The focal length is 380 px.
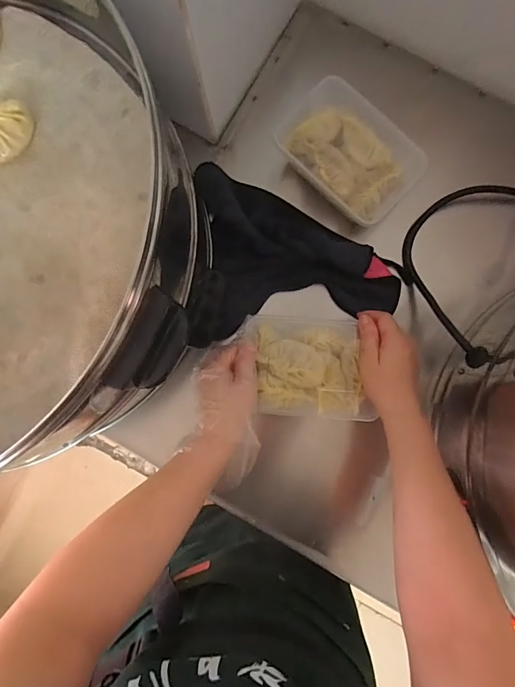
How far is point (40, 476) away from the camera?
127.0cm

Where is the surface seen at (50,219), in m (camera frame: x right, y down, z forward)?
(-0.215, -0.128, 0.392)

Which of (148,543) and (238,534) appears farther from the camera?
(238,534)

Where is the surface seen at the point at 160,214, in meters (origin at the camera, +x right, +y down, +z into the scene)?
(-0.074, -0.098, 0.285)

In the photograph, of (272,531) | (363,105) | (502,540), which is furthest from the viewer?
(272,531)

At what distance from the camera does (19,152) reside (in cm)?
38.8

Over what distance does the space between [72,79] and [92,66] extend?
0.084 ft

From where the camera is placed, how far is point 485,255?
50.0 cm

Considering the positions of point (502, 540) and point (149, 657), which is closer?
point (149, 657)

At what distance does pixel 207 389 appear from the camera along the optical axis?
1.330 ft

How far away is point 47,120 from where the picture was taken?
1.286 feet

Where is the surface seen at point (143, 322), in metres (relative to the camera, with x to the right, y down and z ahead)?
(-0.095, -0.018, 0.312)

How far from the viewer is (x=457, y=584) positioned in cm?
30.6

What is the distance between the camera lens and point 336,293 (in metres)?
0.505

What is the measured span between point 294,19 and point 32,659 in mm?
730

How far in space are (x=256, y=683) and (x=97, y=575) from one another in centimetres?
14.5

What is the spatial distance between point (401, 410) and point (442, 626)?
0.583 feet

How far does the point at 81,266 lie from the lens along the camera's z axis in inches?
15.37

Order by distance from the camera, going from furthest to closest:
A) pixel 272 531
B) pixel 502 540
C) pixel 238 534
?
pixel 238 534 > pixel 272 531 > pixel 502 540

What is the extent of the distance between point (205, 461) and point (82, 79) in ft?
1.342

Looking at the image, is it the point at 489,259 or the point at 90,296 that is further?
the point at 489,259

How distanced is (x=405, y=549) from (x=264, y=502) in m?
0.484

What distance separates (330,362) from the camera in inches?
17.42
